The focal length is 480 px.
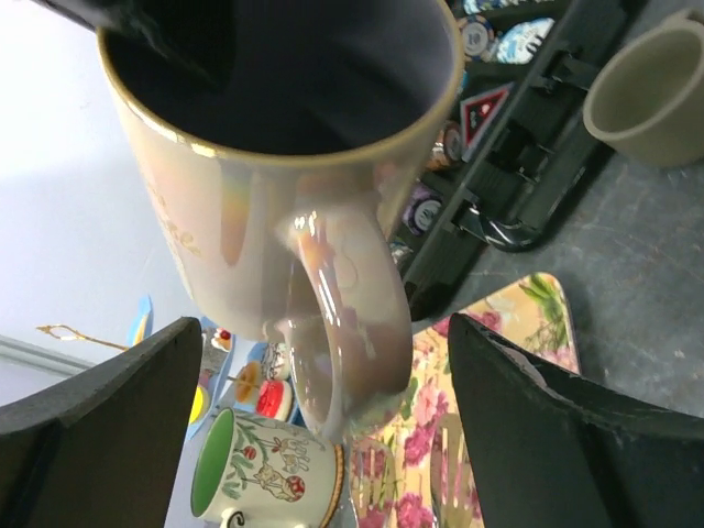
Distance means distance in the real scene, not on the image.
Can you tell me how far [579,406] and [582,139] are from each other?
0.292 metres

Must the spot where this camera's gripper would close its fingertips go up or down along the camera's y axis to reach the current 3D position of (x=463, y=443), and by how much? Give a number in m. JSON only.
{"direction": "down", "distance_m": 0.105}

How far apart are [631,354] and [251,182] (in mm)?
246

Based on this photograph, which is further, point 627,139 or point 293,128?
point 627,139

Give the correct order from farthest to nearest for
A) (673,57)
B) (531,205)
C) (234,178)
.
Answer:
(531,205), (673,57), (234,178)

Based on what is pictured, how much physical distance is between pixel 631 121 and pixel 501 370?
0.253 m

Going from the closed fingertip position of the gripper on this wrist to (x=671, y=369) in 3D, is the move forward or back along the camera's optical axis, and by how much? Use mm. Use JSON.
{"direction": "forward", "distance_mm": 92}

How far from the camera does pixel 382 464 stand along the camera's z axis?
400 millimetres

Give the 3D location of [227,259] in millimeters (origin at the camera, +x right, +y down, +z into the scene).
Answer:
(-33, -1, 122)

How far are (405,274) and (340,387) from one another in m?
0.294

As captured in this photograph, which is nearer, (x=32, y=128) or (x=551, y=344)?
(x=551, y=344)

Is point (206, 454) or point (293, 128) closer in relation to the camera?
point (293, 128)

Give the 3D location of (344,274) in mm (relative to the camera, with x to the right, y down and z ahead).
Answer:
(-2, 2, 100)

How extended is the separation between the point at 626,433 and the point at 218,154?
0.080 metres

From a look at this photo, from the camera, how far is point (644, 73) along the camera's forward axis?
0.281m

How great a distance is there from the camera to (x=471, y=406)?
0.123 m

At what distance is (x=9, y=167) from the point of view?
0.671m

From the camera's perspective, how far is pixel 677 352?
0.242m

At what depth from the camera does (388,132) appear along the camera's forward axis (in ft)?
0.517

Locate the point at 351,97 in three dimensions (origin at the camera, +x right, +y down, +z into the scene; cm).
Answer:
(0.0, -5.7, 16.2)

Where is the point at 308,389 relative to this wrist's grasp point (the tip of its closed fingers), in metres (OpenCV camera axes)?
(-0.005, 0.022, 0.004)

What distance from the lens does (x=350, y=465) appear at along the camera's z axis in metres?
0.436

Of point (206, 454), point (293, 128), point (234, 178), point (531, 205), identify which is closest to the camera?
point (234, 178)

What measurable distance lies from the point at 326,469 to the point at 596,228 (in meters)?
0.315

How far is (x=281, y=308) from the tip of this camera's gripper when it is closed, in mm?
14

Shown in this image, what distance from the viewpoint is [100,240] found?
752 millimetres

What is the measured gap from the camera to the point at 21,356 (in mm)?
836
